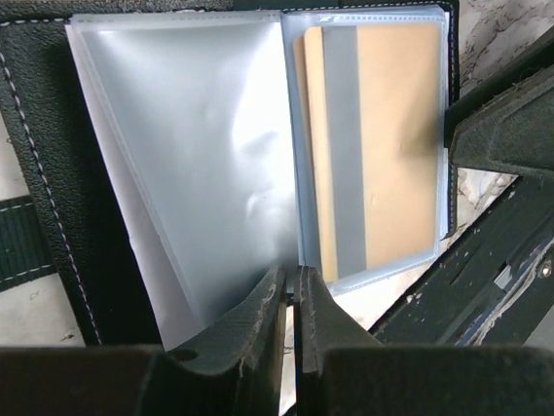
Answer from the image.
Say the depth of pixel 260,168.
A. 13 cm
B. 27 cm
C. 6 cm
A
Can you tell me whether pixel 420,313 or pixel 93,138 is closer to the camera?
A. pixel 420,313
B. pixel 93,138
B
So how far away from us is pixel 501,86 in this picture?
A. 33 cm
B. 7 cm
C. 3 cm
D. 15 cm
D
How far back from the lens is pixel 281,109?
A. 13 cm
B. 36 cm
C. 61 cm
D. 22 cm
A
What's the distance to pixel 315,125 from the camera position?
A. 14 cm
B. 8 cm
A
I need the actual distance from pixel 315,125 to pixel 260,168, not the on-screen one.
A. 2 cm
B. 5 cm
A
Compute the depth of pixel 291,161 in camera coordinates.
A. 14 cm
B. 30 cm
C. 6 cm
D. 65 cm
A
